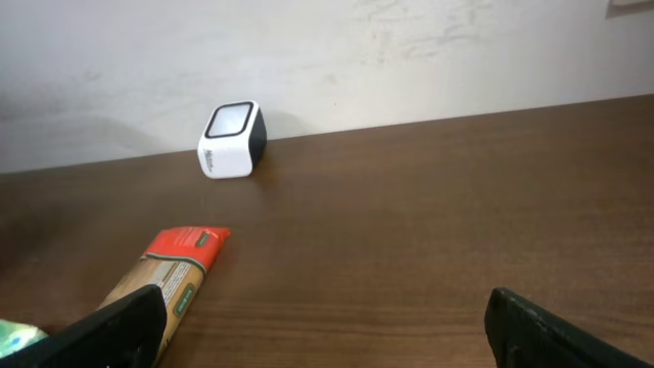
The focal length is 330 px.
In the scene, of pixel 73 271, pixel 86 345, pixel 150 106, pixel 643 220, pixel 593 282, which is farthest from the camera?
pixel 150 106

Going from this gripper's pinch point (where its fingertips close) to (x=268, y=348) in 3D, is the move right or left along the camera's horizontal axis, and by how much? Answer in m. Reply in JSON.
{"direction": "left", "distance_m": 0.045}

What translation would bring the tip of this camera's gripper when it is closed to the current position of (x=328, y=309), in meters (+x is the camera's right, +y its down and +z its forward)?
(0.004, 0.077, 0.198)

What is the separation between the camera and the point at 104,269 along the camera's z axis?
1.312 feet

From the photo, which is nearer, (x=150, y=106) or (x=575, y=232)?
(x=575, y=232)

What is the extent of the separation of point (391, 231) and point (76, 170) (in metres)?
0.71

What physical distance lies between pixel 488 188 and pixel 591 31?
0.32 m

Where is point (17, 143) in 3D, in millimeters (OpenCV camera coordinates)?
(-692, -88, 742)

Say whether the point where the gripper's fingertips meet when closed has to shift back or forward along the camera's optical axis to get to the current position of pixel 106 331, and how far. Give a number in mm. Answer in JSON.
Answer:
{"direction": "back", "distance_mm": 25}

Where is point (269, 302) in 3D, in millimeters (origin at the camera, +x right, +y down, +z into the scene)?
(-51, 112, 311)

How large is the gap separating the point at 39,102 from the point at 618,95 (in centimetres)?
107.9

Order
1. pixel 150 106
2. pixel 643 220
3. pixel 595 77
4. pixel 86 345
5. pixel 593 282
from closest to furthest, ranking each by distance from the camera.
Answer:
pixel 86 345 → pixel 593 282 → pixel 643 220 → pixel 595 77 → pixel 150 106

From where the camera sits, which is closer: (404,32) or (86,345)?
(86,345)

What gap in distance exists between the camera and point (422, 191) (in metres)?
0.42

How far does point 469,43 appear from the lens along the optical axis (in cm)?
52.0

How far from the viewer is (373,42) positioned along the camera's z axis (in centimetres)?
53.9

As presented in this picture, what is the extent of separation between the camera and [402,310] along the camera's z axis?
0.28 metres

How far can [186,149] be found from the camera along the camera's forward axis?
0.70m

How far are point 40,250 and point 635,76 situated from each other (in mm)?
927

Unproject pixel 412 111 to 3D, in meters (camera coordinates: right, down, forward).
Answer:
(0.158, -0.126, 0.592)

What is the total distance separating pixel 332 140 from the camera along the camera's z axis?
59.9 centimetres

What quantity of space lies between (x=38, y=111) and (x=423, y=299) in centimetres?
83.7

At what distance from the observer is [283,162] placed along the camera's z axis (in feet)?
1.84

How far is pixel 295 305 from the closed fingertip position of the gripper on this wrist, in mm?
222

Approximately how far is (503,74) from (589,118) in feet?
0.47

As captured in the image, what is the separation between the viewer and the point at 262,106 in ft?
2.05

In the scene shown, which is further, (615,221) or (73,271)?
(73,271)
